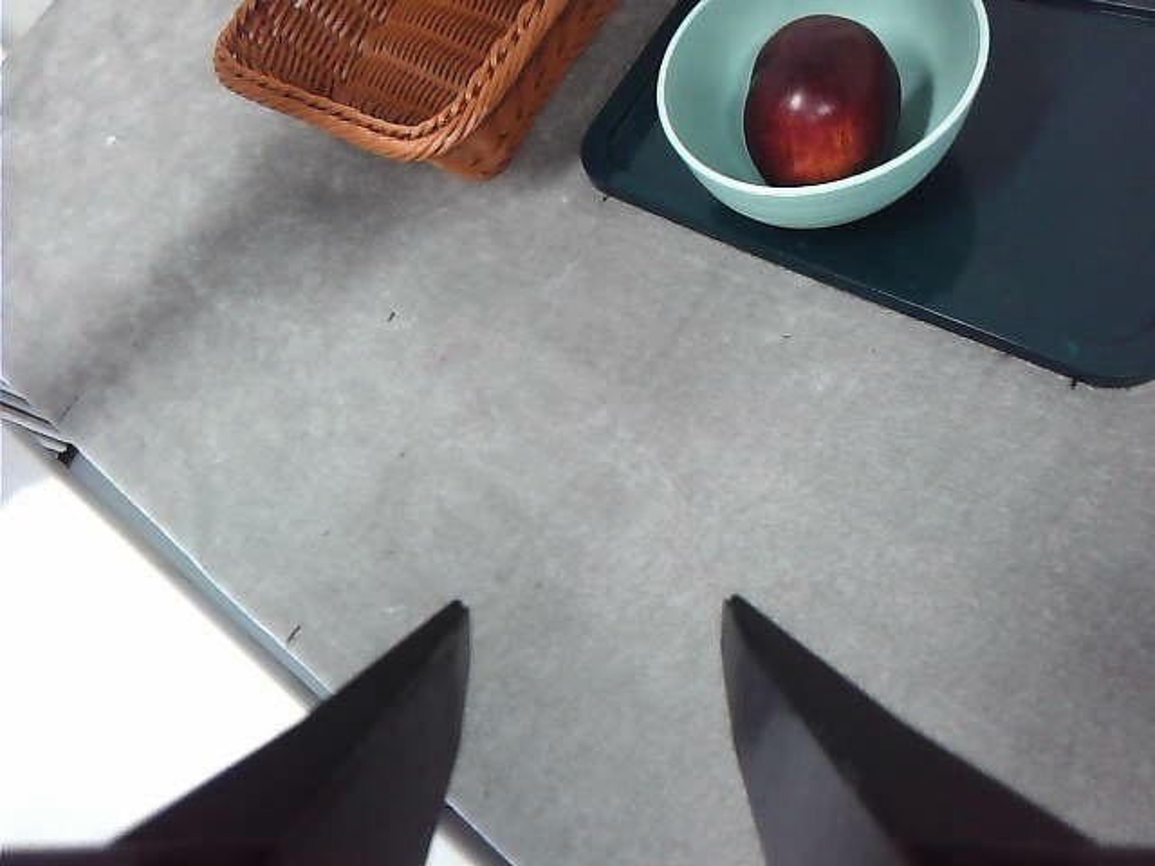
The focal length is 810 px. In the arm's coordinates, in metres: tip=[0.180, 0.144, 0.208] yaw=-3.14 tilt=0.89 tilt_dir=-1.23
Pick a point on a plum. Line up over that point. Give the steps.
Plum: at (822, 98)
Going straight down, the gripper lands at: (795, 740)
Offset right in the image: about 0.041 m
Offset up in the image: about 0.212 m
Image right, in the arm's axes = (cos(yaw), sin(yaw)) = (cos(-3.14), sin(-3.14)) = (-1.000, -0.002)
Image up, in the arm's axes = (-sin(yaw), cos(yaw)) = (0.002, -1.000)
Move = offset right * image right + offset up * image up = 0.041 * (-1.000, -0.002) + 0.212 * (0.002, -1.000) = (-0.041, -0.212) m
Target = tip + move = (0.180, 0.144) + (-0.041, -0.212) = (0.139, -0.068) m
Distance to move = sqrt((-0.041)^2 + (-0.212)^2) = 0.216 m
Already lined up (within 0.02 m)? 0.216 >= 0.02, so no
